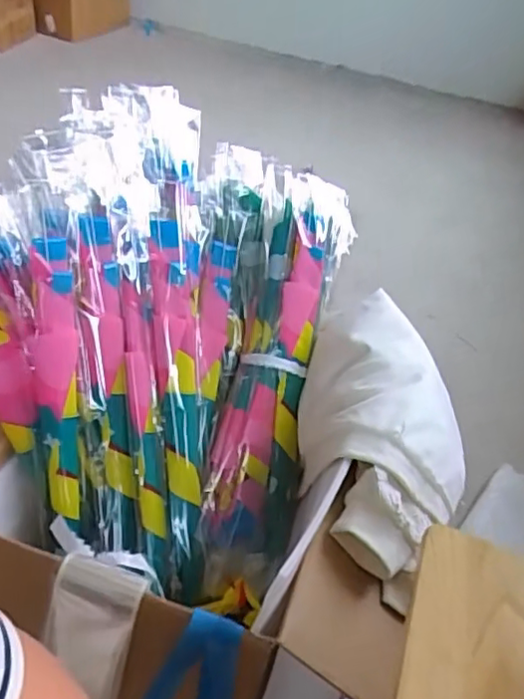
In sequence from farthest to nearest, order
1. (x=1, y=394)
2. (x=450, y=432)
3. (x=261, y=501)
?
(x=261, y=501) → (x=450, y=432) → (x=1, y=394)

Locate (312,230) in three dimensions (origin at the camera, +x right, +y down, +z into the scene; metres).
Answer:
(0.077, -0.181, 0.940)

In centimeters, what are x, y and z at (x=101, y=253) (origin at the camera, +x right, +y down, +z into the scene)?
(-21.1, -12.6, 80.8)

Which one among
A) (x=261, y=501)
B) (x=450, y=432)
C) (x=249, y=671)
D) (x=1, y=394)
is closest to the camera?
(x=249, y=671)

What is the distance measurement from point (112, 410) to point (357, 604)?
39.6 cm

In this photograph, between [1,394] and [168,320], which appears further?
[168,320]

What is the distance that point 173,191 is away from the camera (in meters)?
0.875

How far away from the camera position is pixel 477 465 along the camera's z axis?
1.251 meters

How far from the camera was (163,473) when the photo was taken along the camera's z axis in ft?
2.763

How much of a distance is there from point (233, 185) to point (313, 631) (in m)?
0.654

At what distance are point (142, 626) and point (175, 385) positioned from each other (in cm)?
31.8

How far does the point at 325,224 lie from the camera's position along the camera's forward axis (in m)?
0.982

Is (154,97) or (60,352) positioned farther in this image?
(154,97)

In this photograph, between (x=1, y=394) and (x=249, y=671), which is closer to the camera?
(x=249, y=671)

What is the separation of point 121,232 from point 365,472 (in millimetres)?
438

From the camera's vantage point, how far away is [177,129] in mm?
965

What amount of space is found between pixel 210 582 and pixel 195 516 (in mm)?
98

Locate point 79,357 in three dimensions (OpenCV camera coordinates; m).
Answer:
(-0.234, 0.011, 0.787)

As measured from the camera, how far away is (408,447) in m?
0.756

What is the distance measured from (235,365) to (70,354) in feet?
0.946

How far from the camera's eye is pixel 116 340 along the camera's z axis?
2.670ft

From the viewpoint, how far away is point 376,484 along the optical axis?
0.724 meters

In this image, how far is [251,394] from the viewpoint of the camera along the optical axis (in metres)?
0.917
